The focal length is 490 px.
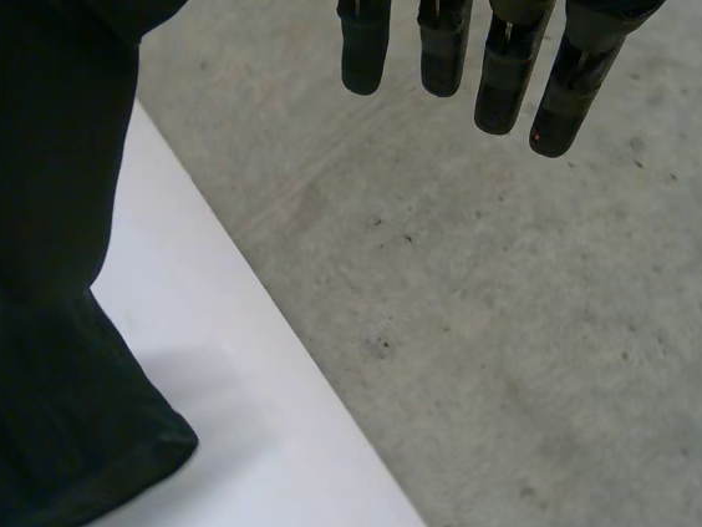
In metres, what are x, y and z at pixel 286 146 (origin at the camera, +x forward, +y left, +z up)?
(0.587, 0.077, 0.140)

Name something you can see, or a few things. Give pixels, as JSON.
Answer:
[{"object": "shorts", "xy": [52, 442]}]

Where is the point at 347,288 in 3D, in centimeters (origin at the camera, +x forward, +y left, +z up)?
(55.4, 0.4, -2.8)

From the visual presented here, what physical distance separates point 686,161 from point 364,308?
35.0cm

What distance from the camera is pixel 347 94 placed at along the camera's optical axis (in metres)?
0.571

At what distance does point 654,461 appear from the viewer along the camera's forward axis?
0.458 meters

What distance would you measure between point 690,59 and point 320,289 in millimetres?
439

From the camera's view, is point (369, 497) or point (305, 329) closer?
point (369, 497)

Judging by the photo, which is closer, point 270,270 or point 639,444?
point 639,444

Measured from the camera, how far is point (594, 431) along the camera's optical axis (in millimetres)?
474

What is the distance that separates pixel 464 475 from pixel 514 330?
0.158 metres

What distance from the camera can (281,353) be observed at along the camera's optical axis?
0.501 m

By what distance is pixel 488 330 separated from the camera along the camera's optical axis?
509 millimetres

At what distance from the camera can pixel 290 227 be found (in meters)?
0.578

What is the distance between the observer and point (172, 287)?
0.414 metres

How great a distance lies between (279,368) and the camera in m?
0.475

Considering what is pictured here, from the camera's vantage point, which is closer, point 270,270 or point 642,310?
point 642,310

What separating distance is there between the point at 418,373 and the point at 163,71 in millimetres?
504
